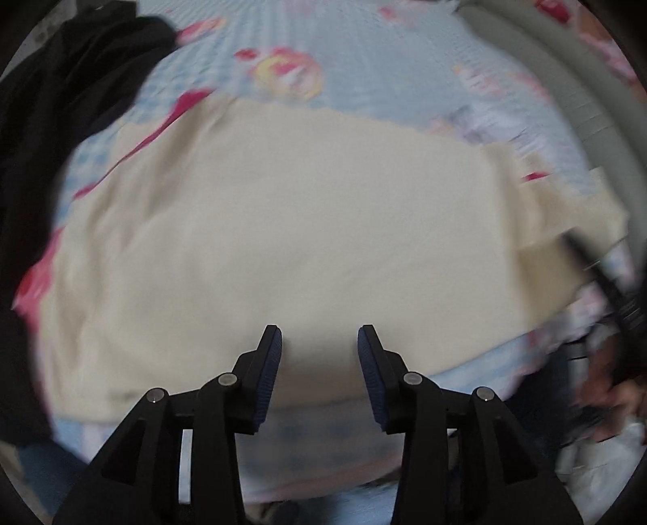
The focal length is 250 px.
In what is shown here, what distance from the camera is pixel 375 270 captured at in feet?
0.556

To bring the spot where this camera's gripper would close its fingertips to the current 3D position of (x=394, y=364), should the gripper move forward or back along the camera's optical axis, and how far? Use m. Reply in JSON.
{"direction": "back", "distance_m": 0.038}

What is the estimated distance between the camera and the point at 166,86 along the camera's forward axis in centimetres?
20.3

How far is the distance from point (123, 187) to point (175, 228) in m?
0.074

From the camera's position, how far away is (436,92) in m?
0.355

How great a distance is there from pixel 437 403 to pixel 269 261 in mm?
125

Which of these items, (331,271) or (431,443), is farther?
(331,271)

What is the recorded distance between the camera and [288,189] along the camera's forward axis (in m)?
0.178

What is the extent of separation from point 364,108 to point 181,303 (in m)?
0.300

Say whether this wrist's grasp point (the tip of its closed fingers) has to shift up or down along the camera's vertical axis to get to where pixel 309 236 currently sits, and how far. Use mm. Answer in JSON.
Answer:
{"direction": "up", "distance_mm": 57}

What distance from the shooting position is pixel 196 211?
15.9 centimetres

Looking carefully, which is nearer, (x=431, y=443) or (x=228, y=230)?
(x=431, y=443)

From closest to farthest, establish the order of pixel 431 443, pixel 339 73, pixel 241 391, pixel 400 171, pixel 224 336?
1. pixel 431 443
2. pixel 241 391
3. pixel 224 336
4. pixel 400 171
5. pixel 339 73

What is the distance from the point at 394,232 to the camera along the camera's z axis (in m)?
0.179

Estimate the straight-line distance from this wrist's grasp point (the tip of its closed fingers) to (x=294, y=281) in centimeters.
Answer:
4.1

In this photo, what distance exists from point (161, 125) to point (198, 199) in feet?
0.367

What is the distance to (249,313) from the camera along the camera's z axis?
0.146 metres

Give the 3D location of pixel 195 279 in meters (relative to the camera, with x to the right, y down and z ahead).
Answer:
(-0.078, 0.007, 0.145)

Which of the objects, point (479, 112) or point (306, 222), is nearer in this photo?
point (306, 222)

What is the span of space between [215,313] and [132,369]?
70 millimetres

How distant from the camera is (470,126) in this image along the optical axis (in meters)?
0.289

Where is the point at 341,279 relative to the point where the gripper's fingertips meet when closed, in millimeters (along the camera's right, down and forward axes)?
(15, -28, 33)

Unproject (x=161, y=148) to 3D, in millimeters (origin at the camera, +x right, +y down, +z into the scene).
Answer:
(-137, -105, 167)

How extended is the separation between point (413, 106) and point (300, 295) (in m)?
0.346

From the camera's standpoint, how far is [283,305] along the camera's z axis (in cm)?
15.2

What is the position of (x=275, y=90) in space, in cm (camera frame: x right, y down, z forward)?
(-4.8, -20.4, 22.9)

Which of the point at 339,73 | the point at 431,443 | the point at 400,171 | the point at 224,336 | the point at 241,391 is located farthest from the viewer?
the point at 339,73
